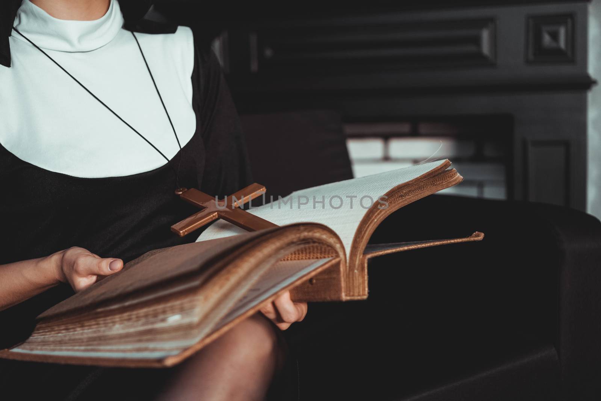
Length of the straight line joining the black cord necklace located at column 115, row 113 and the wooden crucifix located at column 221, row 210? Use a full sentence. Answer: Measured in 3D, the distance from the black cord necklace located at column 115, row 113 to the wooden crucifix located at column 221, row 210 is 8.9 inches.
